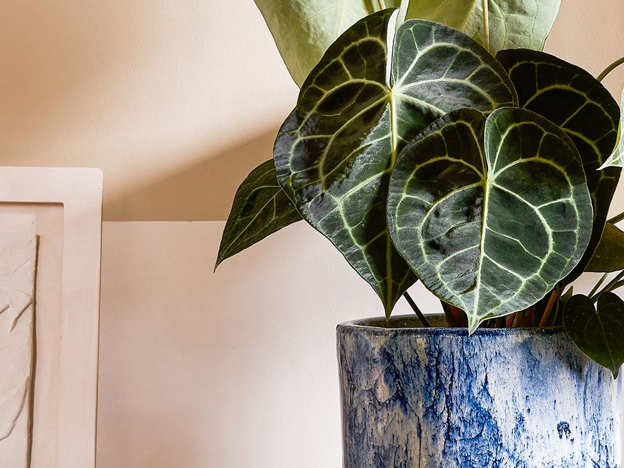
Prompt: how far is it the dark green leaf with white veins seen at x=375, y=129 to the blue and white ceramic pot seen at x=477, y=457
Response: 21.4 cm

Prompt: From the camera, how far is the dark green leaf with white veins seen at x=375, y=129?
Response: 89.2 cm

